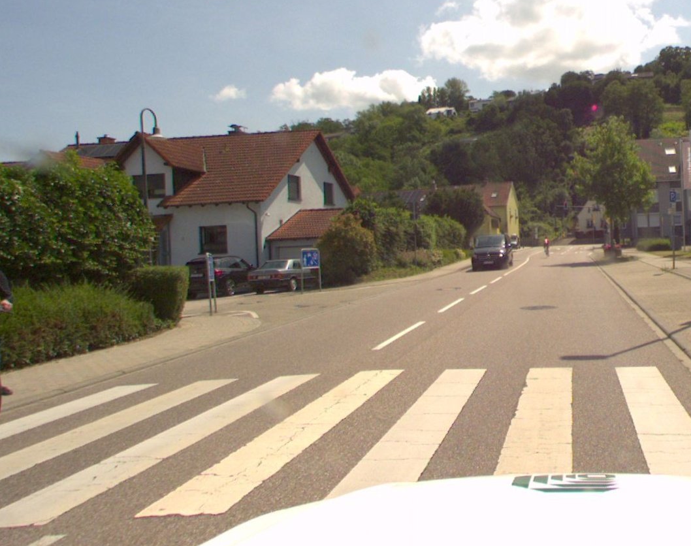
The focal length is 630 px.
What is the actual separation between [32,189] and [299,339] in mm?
5087

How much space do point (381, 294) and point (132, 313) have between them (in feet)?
28.8

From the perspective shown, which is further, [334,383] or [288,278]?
[288,278]

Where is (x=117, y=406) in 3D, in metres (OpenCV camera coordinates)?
(-2.12, 1.31, 7.64)

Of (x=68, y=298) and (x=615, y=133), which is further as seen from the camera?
(x=615, y=133)

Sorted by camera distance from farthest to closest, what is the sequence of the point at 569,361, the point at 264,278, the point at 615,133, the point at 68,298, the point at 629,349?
the point at 615,133 → the point at 264,278 → the point at 68,298 → the point at 629,349 → the point at 569,361

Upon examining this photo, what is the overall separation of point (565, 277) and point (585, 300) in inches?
362

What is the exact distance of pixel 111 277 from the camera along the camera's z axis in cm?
1452

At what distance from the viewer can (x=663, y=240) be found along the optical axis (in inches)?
2011

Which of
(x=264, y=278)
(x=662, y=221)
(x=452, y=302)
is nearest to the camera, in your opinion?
(x=452, y=302)

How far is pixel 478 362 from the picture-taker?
25.5 feet

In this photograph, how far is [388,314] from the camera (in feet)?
46.7

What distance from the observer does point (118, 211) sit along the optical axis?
14.4 meters

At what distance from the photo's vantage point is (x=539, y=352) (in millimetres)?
8149

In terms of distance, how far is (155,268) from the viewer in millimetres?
15101

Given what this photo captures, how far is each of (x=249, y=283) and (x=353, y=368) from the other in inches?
808

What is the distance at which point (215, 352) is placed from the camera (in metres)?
11.2

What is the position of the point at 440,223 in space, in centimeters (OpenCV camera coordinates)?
(670, -340, 4450)

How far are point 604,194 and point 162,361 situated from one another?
29103 millimetres

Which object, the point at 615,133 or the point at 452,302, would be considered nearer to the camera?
the point at 452,302

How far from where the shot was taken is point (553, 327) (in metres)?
10.2

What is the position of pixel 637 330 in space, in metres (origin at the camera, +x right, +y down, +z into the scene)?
(4.63, 0.96, 9.45)

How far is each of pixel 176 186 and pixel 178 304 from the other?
811 inches
